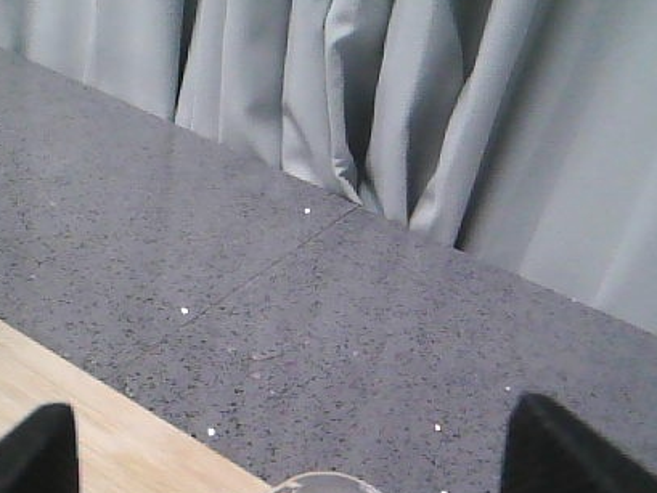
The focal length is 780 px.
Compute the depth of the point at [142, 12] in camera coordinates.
approximately 69.7 cm

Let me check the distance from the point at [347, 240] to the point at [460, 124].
approximately 12.0 cm

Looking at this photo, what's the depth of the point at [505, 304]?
approximately 57.1 cm

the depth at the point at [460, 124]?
approximately 58.7 cm

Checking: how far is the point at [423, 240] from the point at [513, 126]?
approximately 11.1 cm

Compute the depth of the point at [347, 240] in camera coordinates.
approximately 60.3 cm

